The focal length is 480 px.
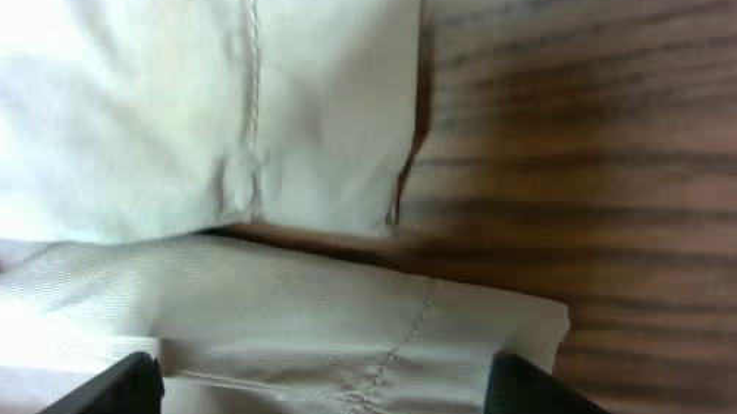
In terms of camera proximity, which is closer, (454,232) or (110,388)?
(110,388)

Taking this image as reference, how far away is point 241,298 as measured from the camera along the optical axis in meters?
0.10

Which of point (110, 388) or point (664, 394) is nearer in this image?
point (110, 388)

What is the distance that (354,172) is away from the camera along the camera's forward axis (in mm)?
93

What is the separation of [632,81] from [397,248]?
0.165 feet

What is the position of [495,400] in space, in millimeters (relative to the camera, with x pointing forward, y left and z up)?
(96, -25, -38)

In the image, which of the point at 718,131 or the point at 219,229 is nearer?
the point at 718,131

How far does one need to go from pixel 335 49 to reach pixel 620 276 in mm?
68

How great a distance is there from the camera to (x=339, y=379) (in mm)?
107

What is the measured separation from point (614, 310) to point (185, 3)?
101 millimetres

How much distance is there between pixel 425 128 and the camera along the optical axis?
0.295 ft

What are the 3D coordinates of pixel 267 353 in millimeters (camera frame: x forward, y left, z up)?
(108, 23, -34)

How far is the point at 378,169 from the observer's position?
93 millimetres

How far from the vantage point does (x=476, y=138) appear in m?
0.09

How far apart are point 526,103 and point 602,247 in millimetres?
30

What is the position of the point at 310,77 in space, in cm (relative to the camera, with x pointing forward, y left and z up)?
(9.0, 1.1, 2.5)

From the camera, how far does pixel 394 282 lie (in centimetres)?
9.8

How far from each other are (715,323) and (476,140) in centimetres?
5.5

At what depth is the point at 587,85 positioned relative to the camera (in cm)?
8.4

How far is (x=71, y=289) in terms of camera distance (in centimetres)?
11.1
